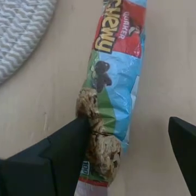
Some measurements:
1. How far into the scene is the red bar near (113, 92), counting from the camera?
0.095 m
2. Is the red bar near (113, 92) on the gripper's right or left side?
Left
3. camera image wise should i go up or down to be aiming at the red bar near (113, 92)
Up
